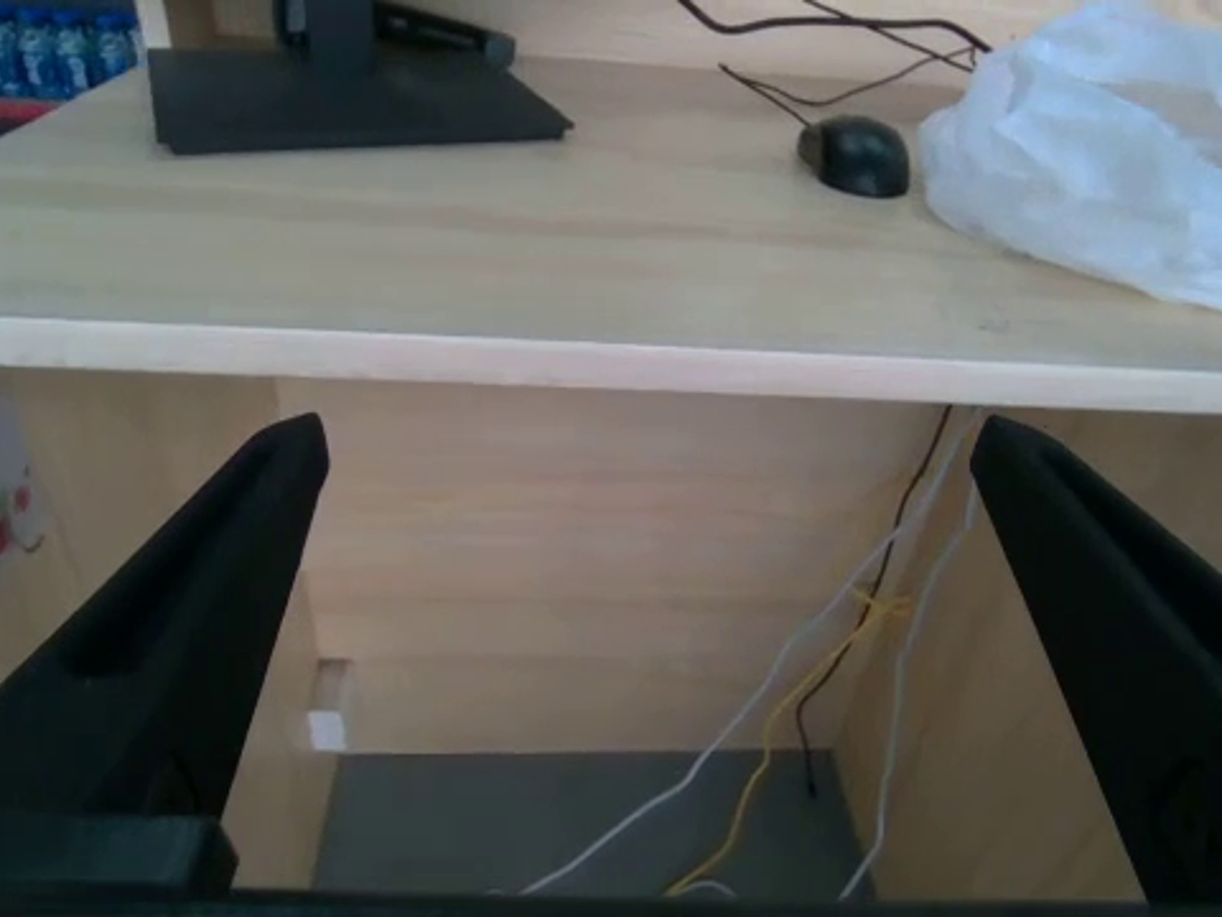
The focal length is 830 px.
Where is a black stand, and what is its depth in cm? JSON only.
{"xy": [350, 90], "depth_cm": 47.9}
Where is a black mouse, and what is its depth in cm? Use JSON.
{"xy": [854, 149], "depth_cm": 46.4}
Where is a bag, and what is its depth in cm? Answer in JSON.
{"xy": [1169, 154], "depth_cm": 31.4}
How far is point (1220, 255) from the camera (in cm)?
34.9
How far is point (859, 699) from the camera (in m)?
1.140
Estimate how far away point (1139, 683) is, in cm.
9.1
